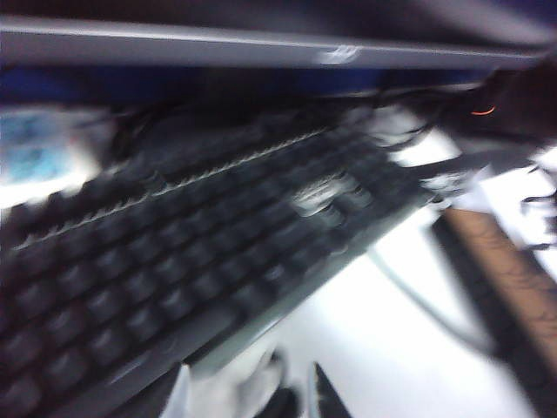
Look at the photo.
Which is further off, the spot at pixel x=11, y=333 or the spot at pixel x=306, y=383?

The farther one is the spot at pixel x=306, y=383.

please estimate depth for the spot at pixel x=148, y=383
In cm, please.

About 17.7 centimeters from the camera.

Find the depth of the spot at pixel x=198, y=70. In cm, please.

It's roughly 33.9 centimeters from the lens.

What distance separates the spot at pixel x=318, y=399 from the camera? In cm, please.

8.3 centimeters.

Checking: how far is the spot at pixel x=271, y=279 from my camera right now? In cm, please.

Roughly 23.6 centimeters.

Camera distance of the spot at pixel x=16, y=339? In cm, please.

That's 17.1 centimeters.

